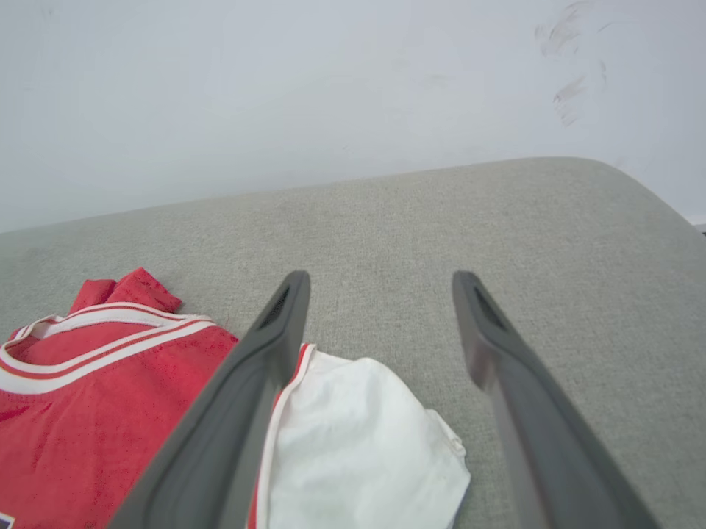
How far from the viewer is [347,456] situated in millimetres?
180

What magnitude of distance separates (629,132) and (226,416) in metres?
0.74

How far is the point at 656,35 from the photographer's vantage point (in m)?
0.47

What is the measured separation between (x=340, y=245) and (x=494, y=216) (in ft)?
0.49

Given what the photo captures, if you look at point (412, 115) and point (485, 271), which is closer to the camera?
point (485, 271)

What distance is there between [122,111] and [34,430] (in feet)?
1.85

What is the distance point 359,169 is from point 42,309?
46.9 cm

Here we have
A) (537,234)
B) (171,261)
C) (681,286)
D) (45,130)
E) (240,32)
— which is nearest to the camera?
(681,286)

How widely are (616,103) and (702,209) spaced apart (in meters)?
0.33

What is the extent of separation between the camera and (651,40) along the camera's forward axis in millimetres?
479

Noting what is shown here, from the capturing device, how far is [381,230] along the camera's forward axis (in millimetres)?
346

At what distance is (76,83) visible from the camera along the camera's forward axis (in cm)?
56.6

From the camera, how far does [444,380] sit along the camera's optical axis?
0.713 ft

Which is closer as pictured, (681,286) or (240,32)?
(681,286)

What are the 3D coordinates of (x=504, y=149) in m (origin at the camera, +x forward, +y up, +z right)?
(0.597, 0.199, 0.260)

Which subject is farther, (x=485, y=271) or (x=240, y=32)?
(x=240, y=32)

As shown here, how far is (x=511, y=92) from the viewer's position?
1.772ft

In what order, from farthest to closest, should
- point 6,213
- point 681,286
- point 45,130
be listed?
point 6,213
point 45,130
point 681,286

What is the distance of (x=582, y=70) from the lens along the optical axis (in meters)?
0.51

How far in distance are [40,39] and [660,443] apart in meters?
0.84

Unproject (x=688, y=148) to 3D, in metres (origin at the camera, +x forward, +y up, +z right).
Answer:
(0.571, 0.204, 0.590)

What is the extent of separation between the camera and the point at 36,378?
0.702 ft

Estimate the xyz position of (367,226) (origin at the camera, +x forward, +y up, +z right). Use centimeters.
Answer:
(35.4, 3.8, 1.4)
